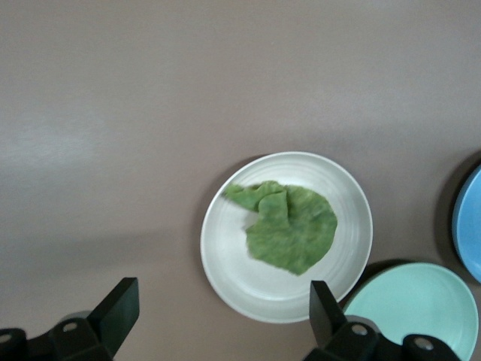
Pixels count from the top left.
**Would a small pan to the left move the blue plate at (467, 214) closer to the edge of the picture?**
Yes.

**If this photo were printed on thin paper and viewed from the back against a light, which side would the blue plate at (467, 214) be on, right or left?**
Left.

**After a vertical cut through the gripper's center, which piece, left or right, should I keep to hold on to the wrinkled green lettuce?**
Right.

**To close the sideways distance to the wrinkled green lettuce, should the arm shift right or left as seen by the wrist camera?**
Right.

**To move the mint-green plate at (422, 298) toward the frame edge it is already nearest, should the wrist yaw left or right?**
Left.

